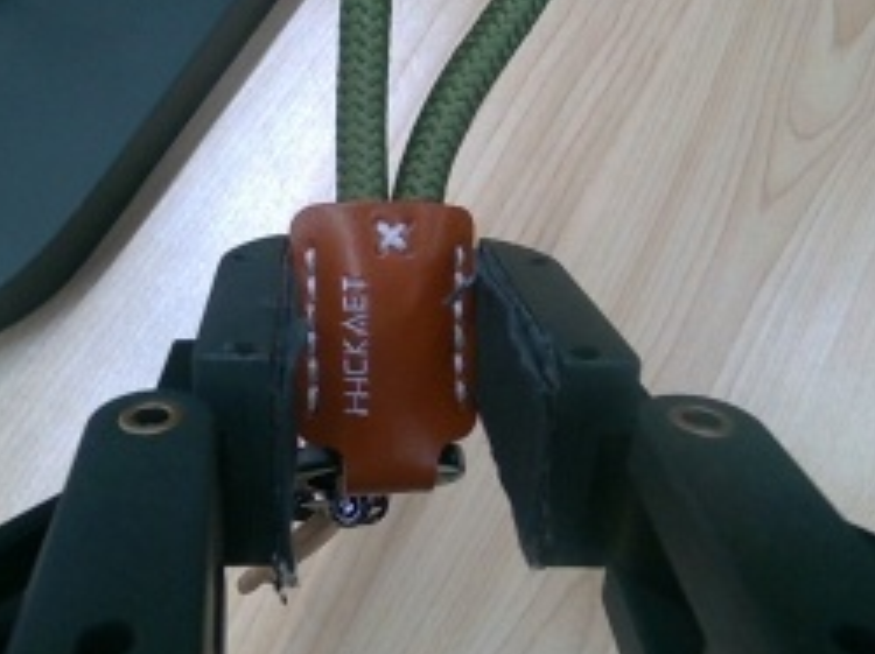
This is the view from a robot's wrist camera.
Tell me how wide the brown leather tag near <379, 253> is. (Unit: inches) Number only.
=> 0.8
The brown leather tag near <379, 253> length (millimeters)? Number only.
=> 35
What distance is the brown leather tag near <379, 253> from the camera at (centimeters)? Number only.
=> 9.0
